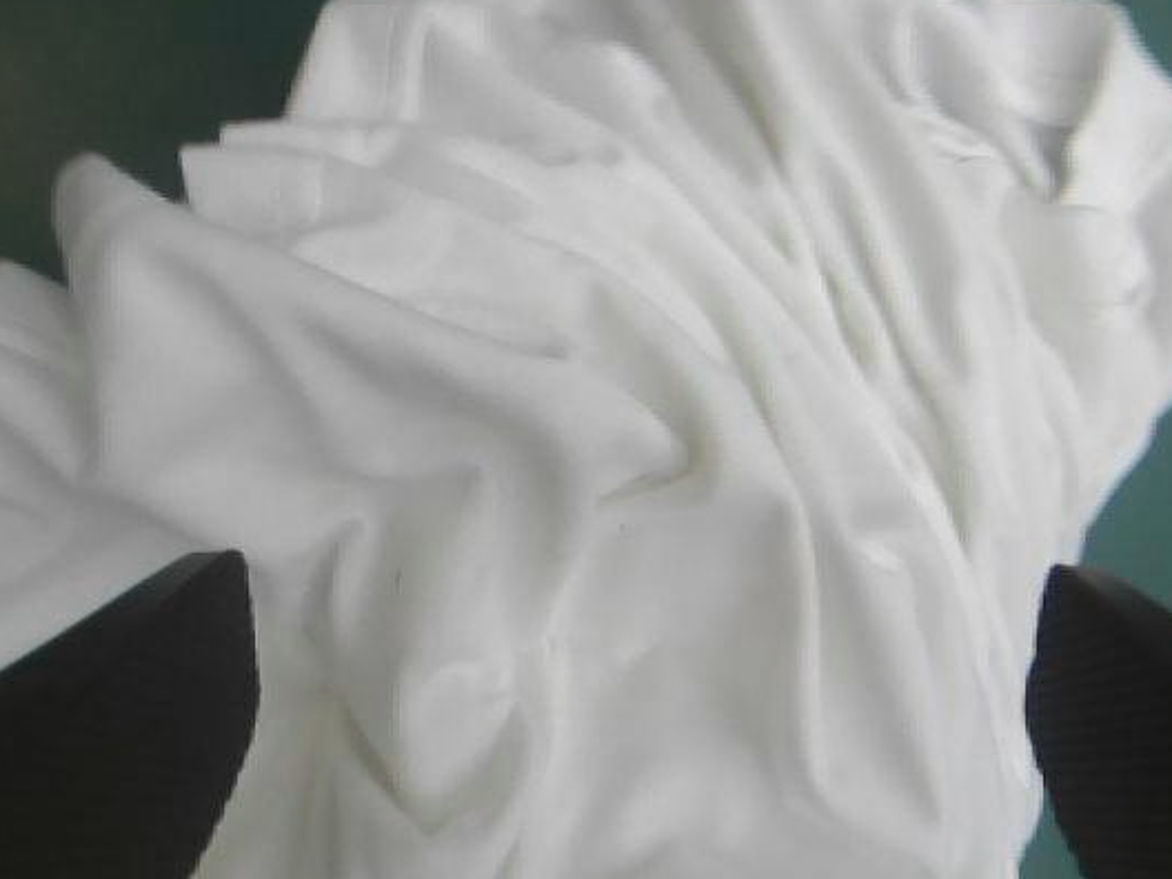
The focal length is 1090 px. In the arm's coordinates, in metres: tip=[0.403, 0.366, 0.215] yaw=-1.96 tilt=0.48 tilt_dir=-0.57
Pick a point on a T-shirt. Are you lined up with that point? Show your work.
T-shirt: pixel (771, 216)
Going straight down, the gripper lands at: (602, 579)
Error right in the picture ≈ 0.032 m
Error up in the picture ≈ 0.067 m
Picture right, in the arm's axes = (cos(yaw), sin(yaw)) = (cos(-1.96), sin(-1.96)) = (-0.379, -0.925)
Picture up, in the arm's axes = (-sin(yaw), cos(yaw)) = (0.925, -0.379)
Move = error right · picture right + error up · picture up = 0.032 · (-0.379, -0.925) + 0.067 · (0.925, -0.379) = (0.050, -0.055) m
New position = tip + move = (0.403, 0.366) + (0.050, -0.055) = (0.453, 0.311) m
Distance to move = √(0.050² + (-0.055)²) = 0.074 m
Lined up (within 0.02 m)? 0.074 ≥ 0.02, so no
